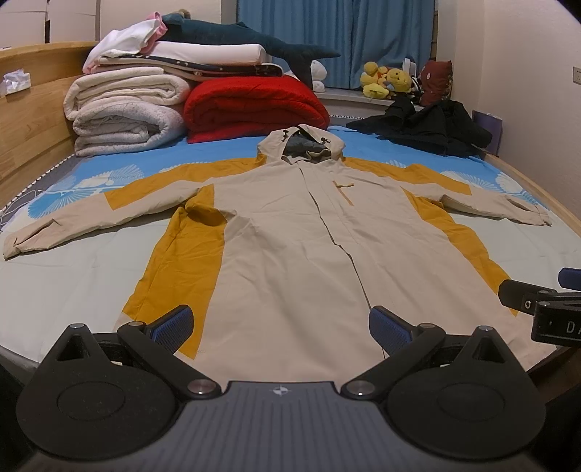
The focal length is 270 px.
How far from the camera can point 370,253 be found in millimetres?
429

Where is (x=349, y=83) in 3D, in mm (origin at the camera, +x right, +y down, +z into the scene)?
(552, -1319, 1921)

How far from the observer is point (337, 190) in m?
0.622

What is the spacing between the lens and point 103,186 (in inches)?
26.78

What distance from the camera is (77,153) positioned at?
0.929 metres

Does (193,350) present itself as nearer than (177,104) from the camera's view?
Yes

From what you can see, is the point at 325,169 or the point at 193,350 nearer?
the point at 193,350

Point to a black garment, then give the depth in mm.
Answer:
[432,127], 1028 mm

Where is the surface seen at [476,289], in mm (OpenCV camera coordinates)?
(322, 79, 361)

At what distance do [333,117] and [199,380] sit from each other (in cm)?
160.1

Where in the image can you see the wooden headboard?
(29,120)

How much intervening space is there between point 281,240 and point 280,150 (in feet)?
1.250

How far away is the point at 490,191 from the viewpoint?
705 mm

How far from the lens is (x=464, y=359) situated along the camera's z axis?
0.063 m

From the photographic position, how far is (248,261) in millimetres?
424

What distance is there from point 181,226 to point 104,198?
30.2cm

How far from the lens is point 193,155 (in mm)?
860

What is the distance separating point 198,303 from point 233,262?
94 millimetres
